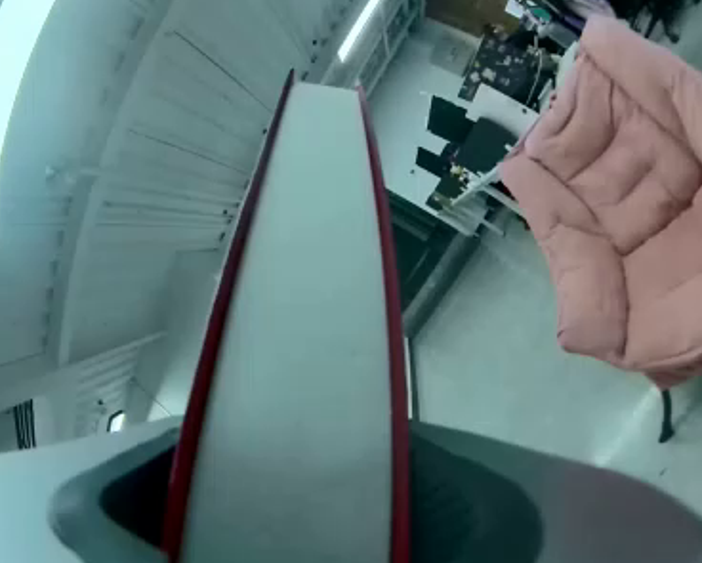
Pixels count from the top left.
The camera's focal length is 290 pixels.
So how far away from us is point (203, 228) in this picture? Use m. Answer in a sentence.
Along the camera's viewing axis, point (203, 228) is 2.76 meters out.

Point (454, 247) from point (445, 67), distance? Use m. Answer in a sentence.
From point (454, 247) to point (445, 67) it is 2.75 meters.

distance camera point (191, 151)
Use m. Answer in a sentence.
Along the camera's viewing axis, point (191, 151) is 1.98 meters out.

Point (165, 44) to point (159, 170), how far? Use m. Answer in a sentence.
The distance from point (165, 44) to point (159, 170) is 0.91 meters.

Find the distance between point (454, 247) and the camera. Use m. Answer in a sentence.
Measured from the camera, point (454, 247) is 4.18 meters away.

Could you estimate how far point (445, 67) is from the camera? Use m. Answer in a sentence.
By my estimate, point (445, 67) is 3.81 meters from the camera.

